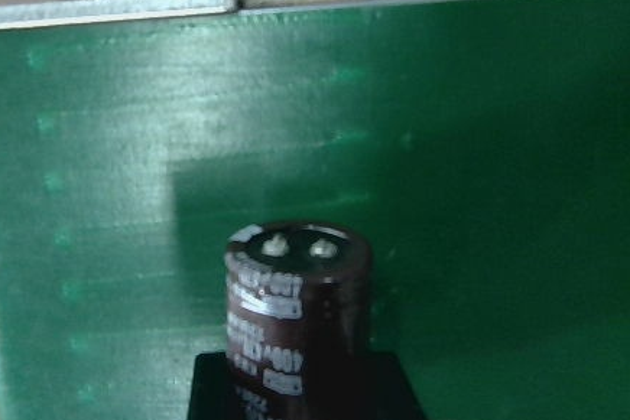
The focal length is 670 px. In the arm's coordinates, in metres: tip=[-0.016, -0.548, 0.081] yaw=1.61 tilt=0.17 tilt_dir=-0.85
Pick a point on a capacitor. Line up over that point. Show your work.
Capacitor: pixel (298, 274)
Going straight down, the gripper lands at: (294, 394)
Offset right in the picture ≈ 0.002 m
Offset up in the picture ≈ 0.041 m
Picture right, in the arm's axes = (cos(yaw), sin(yaw)) = (cos(1.61), sin(1.61)) = (-0.039, 0.999)
Picture up, in the arm's axes = (-sin(yaw), cos(yaw)) = (-0.999, -0.039)
Move = offset right × picture right + offset up × picture up = 0.002 × (-0.039, 0.999) + 0.041 × (-0.999, -0.039) = (-0.041, 0.000) m
Goal = tip + move = (-0.016, -0.548) + (-0.041, 0.000) = (-0.057, -0.548) m
Distance to move = √((-0.041)² + 0.000²) = 0.041 m
Lined up already (within 0.02 m)? 0.041 ≥ 0.02, so no
